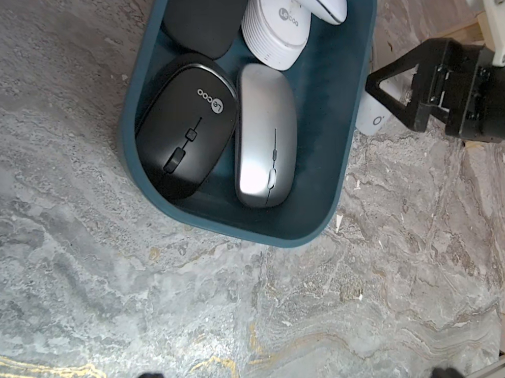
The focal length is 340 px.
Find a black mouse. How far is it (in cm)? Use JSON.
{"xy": [186, 127], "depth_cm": 22.3}
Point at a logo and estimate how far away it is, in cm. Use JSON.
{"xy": [216, 101], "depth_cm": 23.4}
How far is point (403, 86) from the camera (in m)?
0.312
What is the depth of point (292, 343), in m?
0.327
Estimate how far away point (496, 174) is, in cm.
64.9
